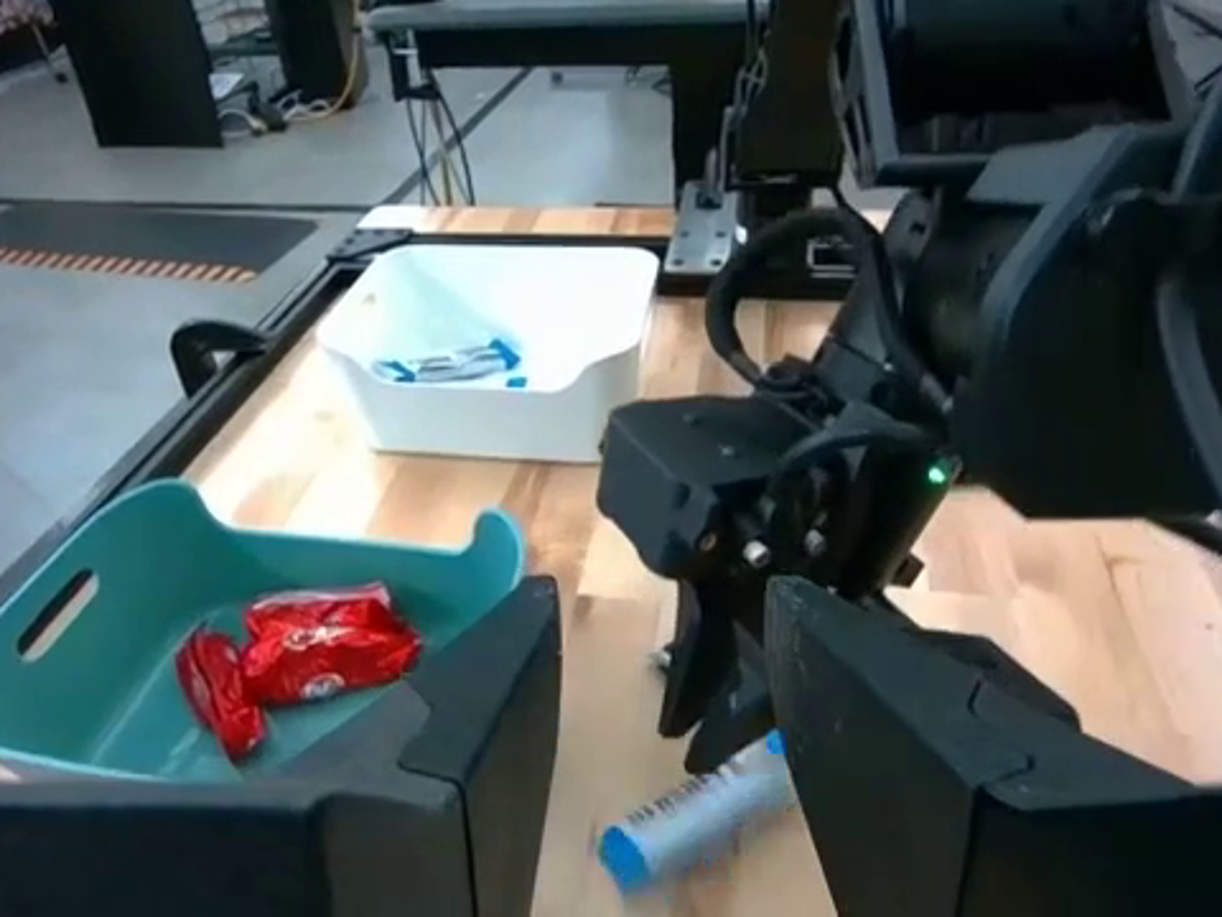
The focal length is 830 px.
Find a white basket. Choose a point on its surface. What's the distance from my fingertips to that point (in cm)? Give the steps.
Where the fingertips would meet: pixel (666, 610), depth ≈ 11.0 cm
White basket: pixel (568, 296), depth ≈ 57.1 cm
Ahead = object depth - fingertip depth = 57.1 - 11.0 = 46.1 cm
Right of the fingertips ≈ -2.5 cm
Down from the fingertips ≈ -13.6 cm
Straight-line distance = √(ahead² + right² + down²) = √(46.1² + (-2.5)² + (-13.6)²) = 48.1 cm
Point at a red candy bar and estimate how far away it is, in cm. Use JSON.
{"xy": [207, 661], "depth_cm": 37.5}
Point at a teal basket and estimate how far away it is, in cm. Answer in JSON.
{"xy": [64, 704], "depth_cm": 34.8}
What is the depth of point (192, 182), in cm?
350.4
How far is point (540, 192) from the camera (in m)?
3.09
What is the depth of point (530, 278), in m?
0.57
